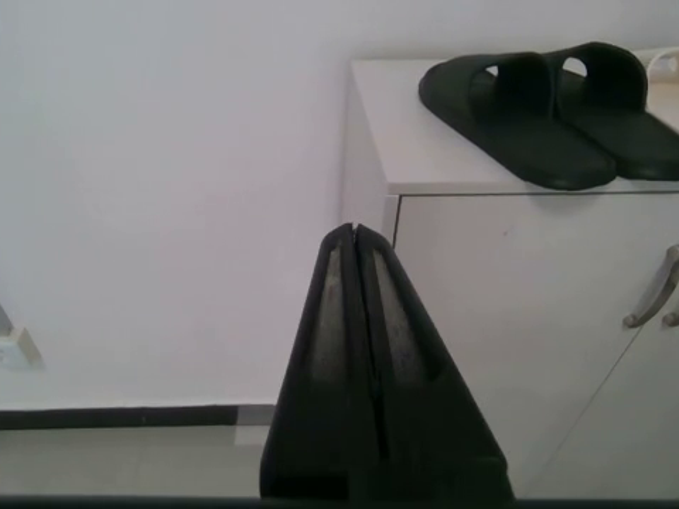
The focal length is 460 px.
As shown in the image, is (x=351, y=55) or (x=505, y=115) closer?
(x=505, y=115)

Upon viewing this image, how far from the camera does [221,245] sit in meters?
0.584

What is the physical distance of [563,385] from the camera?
0.430 metres

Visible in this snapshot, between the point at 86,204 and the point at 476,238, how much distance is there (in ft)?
1.481

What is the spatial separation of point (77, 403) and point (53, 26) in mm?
609

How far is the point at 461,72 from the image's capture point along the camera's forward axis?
1.068 feet

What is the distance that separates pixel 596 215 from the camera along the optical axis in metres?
0.303

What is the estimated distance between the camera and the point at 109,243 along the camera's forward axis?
22.27 inches

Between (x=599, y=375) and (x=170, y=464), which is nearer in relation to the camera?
(x=599, y=375)

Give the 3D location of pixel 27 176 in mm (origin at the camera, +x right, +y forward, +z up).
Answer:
(-352, 500, 89)

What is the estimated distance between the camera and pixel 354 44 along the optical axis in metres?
0.460

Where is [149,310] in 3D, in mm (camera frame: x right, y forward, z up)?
(-271, 641, -80)

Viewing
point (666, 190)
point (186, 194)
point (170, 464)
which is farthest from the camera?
point (170, 464)

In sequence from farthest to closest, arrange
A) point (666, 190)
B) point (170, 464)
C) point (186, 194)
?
1. point (170, 464)
2. point (186, 194)
3. point (666, 190)

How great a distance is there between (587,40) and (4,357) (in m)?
0.848

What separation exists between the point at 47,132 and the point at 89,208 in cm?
9.7

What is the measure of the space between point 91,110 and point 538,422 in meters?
0.560

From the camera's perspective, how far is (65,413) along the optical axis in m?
0.761

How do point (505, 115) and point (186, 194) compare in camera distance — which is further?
point (186, 194)

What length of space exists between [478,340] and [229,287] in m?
0.367

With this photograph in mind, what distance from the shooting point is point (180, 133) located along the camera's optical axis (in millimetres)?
491

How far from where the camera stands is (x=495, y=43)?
47.8 cm

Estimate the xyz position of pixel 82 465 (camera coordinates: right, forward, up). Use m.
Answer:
(-0.440, 0.756, -0.363)
